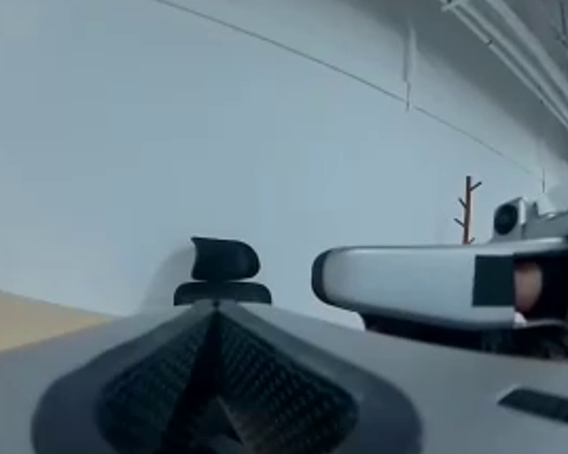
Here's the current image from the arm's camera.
The difference in camera distance, the spot at pixel (412, 219) minus the spot at pixel (238, 134), is 60 cm.
In this photo, of the spot at pixel (285, 60) and the spot at pixel (13, 105), the more distant one is the spot at pixel (285, 60).
The spot at pixel (32, 158) lies at roughly 92 cm from the camera.
From the viewpoint of this photo, the spot at pixel (119, 240) is 113 cm away.
The image puts the spot at pixel (47, 274) at a depth of 100 cm.
